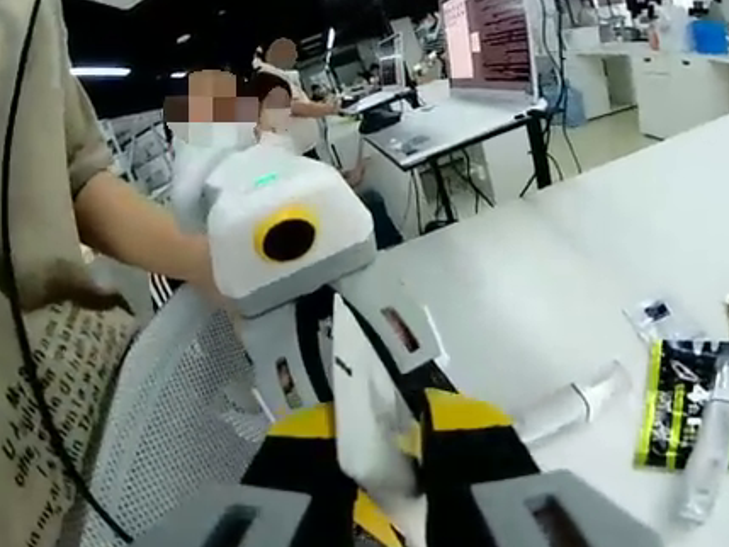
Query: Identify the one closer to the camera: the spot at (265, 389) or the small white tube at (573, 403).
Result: The spot at (265, 389).
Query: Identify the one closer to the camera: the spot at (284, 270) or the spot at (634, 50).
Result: The spot at (284, 270).
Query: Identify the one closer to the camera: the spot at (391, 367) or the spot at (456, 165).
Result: The spot at (391, 367).
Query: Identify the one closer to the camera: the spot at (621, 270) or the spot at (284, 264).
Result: The spot at (284, 264).
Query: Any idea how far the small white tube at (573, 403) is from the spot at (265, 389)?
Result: About 7.5 inches.
